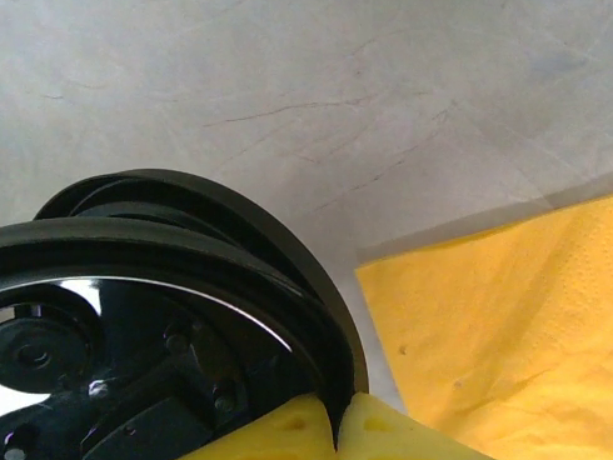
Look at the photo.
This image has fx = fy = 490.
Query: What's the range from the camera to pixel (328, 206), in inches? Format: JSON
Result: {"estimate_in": 6.2}
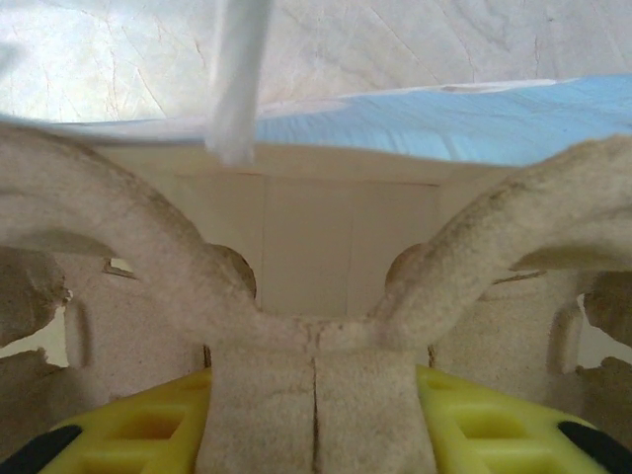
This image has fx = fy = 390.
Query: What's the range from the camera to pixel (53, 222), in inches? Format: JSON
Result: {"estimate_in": 3.0}
